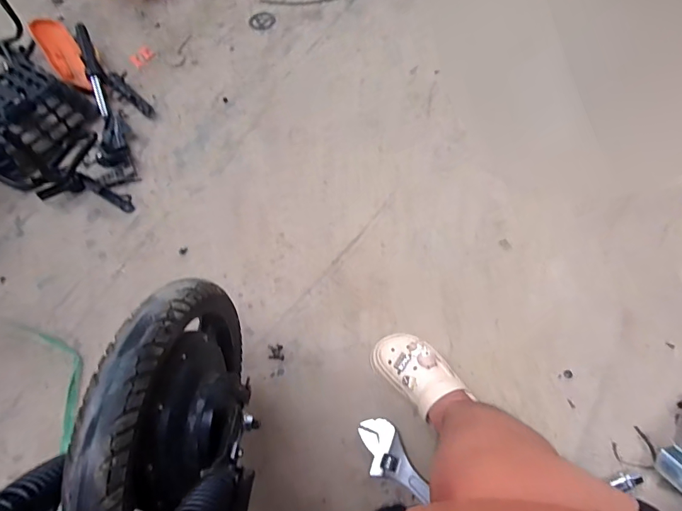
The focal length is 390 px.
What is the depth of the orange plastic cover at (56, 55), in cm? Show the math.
Edges: (41, 18), (88, 92)
True size ≈ 27.1 cm
Size in the image = √((88 − 41)² + (92 − 18)²) = 88 px
Distance from the camera = focal length × true size / size in the image = 390 × 27.1 / 88 = 120.1 cm
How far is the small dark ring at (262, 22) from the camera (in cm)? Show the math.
Edges: (248, 21), (275, 21)
True size ≈ 9.1 cm
Size in the image = 275 − 248 = 27 px
Distance from the camera = focal length × true size / size in the image = 390 × 9.1 / 27 = 131.4 cm
